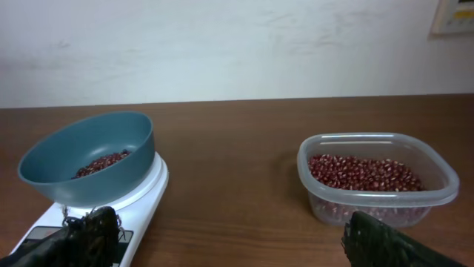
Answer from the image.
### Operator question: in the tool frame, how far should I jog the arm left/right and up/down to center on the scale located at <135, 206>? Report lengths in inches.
5.3 in to the left, then 6.0 in down

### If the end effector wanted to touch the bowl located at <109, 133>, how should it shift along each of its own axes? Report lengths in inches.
8.4 in to the left, then 3.8 in down, then 11.5 in forward

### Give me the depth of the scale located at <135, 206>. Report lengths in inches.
approx. 12.7 in

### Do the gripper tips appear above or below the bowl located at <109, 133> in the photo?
below

